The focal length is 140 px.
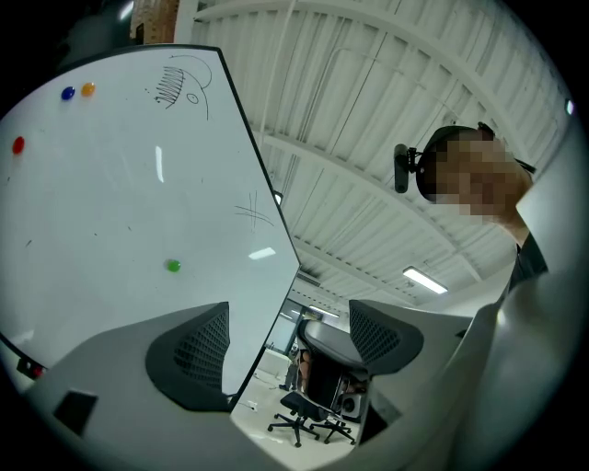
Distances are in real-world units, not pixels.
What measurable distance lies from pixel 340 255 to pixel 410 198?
166.0 centimetres

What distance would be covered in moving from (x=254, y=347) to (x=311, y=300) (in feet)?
12.303

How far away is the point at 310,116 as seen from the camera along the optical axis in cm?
124.0

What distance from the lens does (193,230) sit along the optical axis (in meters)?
0.316

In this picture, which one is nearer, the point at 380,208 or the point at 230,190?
the point at 230,190

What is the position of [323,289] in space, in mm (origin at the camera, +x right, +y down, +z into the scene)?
(863, 1601, 3896)

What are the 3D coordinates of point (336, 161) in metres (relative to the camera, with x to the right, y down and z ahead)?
(0.476, -0.837, 1.426)

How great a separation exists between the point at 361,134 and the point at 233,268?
166.8cm

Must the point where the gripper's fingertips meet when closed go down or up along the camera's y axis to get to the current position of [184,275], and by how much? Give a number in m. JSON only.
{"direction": "down", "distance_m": 0.051}

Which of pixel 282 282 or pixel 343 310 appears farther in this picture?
pixel 343 310

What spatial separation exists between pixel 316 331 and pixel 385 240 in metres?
2.394

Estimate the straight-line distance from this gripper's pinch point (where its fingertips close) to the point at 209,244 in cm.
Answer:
35.7

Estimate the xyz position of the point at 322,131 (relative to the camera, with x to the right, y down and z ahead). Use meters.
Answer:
(0.315, -1.162, 1.317)

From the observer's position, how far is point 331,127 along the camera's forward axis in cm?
125.3

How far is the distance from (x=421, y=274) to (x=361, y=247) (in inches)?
42.38

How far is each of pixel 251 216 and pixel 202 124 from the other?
0.342m

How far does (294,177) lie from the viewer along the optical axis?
6.146 ft

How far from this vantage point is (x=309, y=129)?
53.10 inches

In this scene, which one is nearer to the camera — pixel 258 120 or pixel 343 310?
pixel 258 120

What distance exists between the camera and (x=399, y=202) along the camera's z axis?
136.9 centimetres

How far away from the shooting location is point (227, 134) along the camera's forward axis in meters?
0.361

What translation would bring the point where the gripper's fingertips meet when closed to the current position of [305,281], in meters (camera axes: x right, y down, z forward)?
(0.287, 1.197, 3.554)

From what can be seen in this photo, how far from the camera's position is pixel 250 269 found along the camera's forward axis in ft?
1.746

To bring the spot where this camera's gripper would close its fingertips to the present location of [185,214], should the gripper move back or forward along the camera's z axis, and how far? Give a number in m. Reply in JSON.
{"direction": "forward", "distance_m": 0.181}

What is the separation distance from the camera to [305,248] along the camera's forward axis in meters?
2.863

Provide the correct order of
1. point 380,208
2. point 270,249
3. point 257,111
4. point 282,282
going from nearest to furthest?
point 270,249 < point 282,282 < point 257,111 < point 380,208

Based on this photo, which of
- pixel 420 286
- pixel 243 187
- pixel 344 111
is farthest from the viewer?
pixel 420 286
